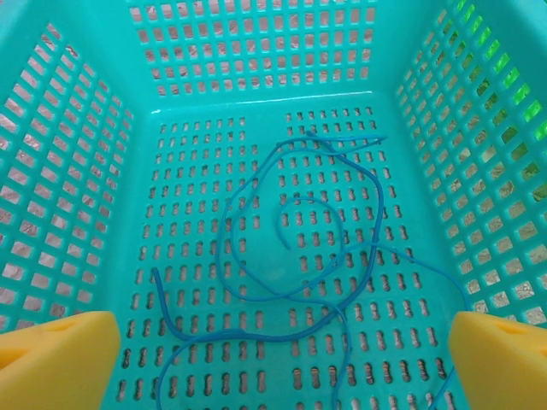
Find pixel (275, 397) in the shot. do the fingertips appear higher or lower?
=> Higher.
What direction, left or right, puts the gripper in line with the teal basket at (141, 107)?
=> Left.
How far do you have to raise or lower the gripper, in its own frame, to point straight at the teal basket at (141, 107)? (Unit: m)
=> 0.029 meters up.
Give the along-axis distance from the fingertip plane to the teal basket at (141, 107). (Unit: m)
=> 0.199 meters.
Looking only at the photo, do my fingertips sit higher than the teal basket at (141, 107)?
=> No.
